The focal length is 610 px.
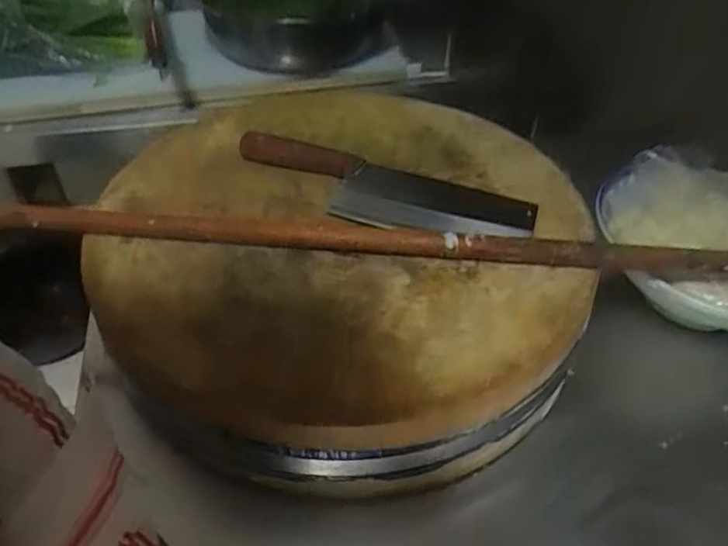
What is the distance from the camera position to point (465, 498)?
498mm

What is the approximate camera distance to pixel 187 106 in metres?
0.93

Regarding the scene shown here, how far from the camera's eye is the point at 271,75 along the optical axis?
98.5cm

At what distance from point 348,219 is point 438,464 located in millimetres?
233

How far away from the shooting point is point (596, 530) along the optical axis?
18.35 inches

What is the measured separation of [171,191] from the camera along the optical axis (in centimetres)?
60.2

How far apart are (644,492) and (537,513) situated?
8.6 centimetres

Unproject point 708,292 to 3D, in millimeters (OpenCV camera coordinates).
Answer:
(301, 17, 536)

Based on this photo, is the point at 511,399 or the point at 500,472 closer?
the point at 511,399

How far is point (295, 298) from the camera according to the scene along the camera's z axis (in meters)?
0.49

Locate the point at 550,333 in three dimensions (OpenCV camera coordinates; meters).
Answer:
(0.143, 0.046, 0.469)

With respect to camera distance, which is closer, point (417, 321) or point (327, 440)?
point (327, 440)

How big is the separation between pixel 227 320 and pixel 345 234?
0.14 m

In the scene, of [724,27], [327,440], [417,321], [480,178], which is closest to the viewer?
[327,440]

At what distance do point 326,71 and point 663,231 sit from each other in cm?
57.3

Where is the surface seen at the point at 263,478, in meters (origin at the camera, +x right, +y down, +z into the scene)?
(-0.077, 0.158, 0.470)

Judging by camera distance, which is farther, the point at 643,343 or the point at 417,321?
the point at 643,343

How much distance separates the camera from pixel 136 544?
290 mm

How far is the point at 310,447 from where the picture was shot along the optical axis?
1.424 feet

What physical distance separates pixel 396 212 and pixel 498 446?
225mm

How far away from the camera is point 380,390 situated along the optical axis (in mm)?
435

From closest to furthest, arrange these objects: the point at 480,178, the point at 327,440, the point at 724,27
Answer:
the point at 327,440 < the point at 480,178 < the point at 724,27

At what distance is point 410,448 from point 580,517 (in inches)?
5.94
